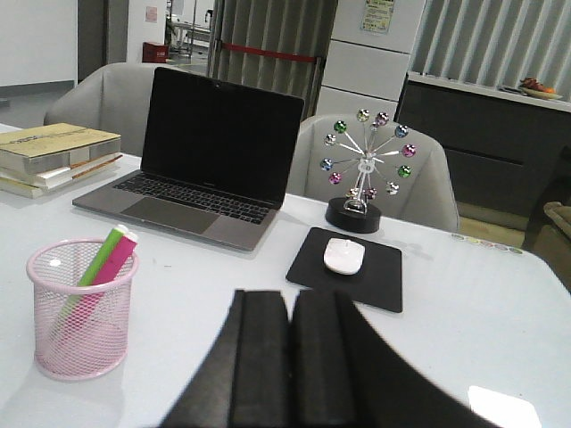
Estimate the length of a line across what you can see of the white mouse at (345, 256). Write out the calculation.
Physical span: about 5.8 cm
Endpoints: (324, 250), (362, 262)
Apparent span = sqrt((362 - 324)^2 + (262 - 250)^2) = 40 px
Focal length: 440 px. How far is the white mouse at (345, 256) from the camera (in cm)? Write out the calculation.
Distance from the camera = focal length * physical span / apparent span = 440 * 5.8 / 40 = 63.8 cm
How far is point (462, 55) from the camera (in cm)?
362.3
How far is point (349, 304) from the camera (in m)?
0.107
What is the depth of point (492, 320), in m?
0.610
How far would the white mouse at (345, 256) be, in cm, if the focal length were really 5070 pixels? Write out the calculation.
Distance from the camera = focal length * physical span / apparent span = 5070 * 5.8 / 40 = 735.1 cm
